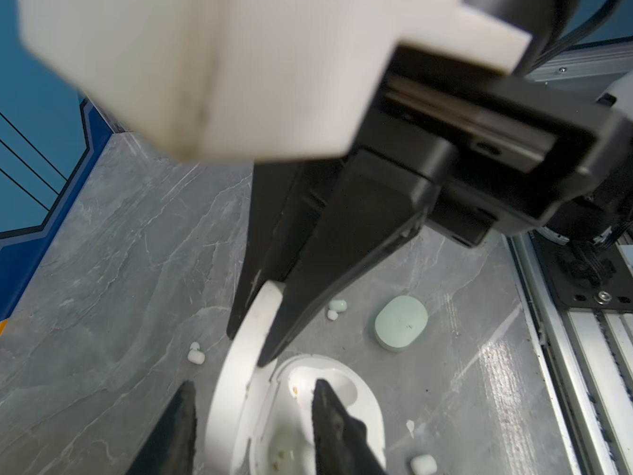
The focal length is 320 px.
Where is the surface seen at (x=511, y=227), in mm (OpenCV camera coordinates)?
(55, -3, 106)

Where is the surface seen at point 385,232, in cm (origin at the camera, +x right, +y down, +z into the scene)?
(1.6, -0.2, 8.4)

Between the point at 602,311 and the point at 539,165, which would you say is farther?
the point at 602,311

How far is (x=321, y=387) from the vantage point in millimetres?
91

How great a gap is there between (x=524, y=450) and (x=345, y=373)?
0.29 m

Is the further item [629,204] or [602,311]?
[602,311]

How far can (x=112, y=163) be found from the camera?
0.60 m

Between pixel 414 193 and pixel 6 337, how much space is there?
24.38 inches

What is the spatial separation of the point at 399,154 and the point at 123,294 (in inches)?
18.92

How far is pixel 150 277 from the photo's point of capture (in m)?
0.45

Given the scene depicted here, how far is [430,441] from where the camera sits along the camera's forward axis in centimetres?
33.7

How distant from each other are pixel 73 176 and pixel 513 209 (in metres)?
0.74

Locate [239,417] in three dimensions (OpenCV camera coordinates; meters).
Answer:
(-0.022, 0.047, 0.089)

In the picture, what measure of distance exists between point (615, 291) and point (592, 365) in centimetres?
7.8

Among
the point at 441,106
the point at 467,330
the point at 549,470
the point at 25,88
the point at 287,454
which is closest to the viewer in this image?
the point at 441,106

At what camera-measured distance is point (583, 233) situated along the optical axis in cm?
40.5

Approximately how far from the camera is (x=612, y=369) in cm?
36.5

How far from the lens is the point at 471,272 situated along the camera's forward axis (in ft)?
1.38

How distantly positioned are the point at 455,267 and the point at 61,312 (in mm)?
556

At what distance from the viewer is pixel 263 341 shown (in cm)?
10.1

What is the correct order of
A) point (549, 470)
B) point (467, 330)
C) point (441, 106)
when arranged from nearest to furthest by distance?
point (441, 106), point (549, 470), point (467, 330)

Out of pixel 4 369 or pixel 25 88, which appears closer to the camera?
pixel 4 369

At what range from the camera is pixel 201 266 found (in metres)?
0.45
